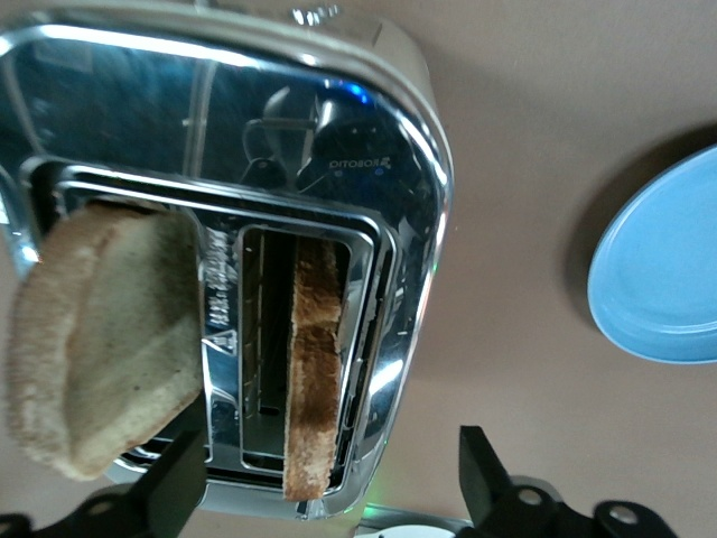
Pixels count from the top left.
1. How far is it from the fingertips to the toaster near [277, 122]? Tell me briefly.
It measures 4.5 inches.
2. How much lateral travel brings the tool tip in line with the slice near [105, 363]? Tell me briefly.
About 2.9 inches to the left.
3. What is the distance that the fingertips are from the blue plate near [653, 269]? Tell me briefly.
11.9 inches, roughly.
